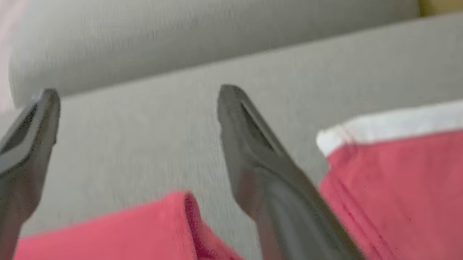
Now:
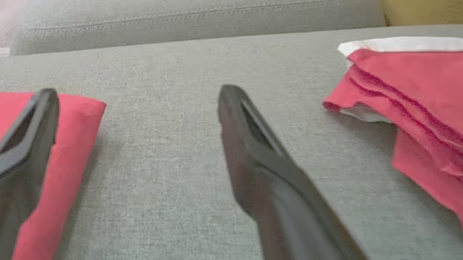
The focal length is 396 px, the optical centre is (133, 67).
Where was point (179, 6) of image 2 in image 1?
[169, 14]
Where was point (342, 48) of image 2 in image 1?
[324, 140]
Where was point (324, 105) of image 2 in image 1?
hidden
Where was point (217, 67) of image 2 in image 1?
[193, 137]
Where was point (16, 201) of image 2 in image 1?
on the gripper
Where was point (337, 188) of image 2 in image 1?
out of view
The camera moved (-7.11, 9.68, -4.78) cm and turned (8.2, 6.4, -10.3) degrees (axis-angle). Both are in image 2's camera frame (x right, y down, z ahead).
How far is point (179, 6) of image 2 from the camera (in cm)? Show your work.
Match in image 1: (169, 14)
Lens distortion: small
Corrected for the turn = (169, 14) rotated by (-8.2, -6.4, 10.3) degrees = (128, 74)
Disparity in y = 74 - 6 = 68 px
Pixels from centre = 74 - 67 = 7 px
Depth = (focal length × move down - pixels from centre × move ahead) / disparity = (396 × 9.68 - 7 × (-4.78)) / 68 = (3833.28 - (-33.46)) / 68 = 3866.74 / 68 = 56.9 cm
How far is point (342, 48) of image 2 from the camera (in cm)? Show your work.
Match in image 1: (324, 140)
Lens distortion: small
Corrected for the turn = (324, 140) rotated by (-8.2, -6.4, 10.3) degrees = (258, 225)
Disparity in y = 225 - 48 = 177 px
Pixels from centre = 225 - 67 = 158 px
Depth = (focal length × move down - pixels from centre × move ahead) / disparity = (396 × 9.68 - 158 × (-4.78)) / 177 = (3833.28 - (-755.24)) / 177 = 4588.52 / 177 = 25.9 cm
